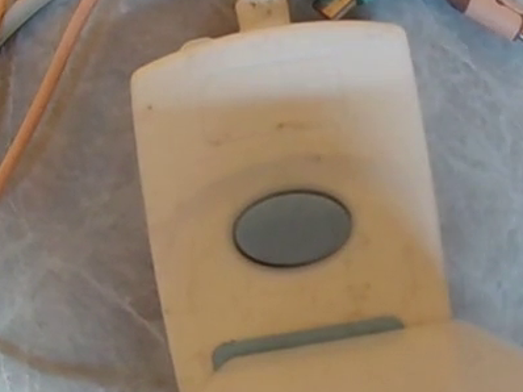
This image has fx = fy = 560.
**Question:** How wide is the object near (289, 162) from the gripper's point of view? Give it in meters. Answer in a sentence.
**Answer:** The physical width of the object near (289, 162) comes out to 0.050m.

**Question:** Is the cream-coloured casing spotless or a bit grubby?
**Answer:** A bit grubby, with small marks

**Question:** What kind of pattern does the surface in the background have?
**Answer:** It is grey with pale, marble-like streaks.

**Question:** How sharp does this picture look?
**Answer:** Somewhat soft and blurry

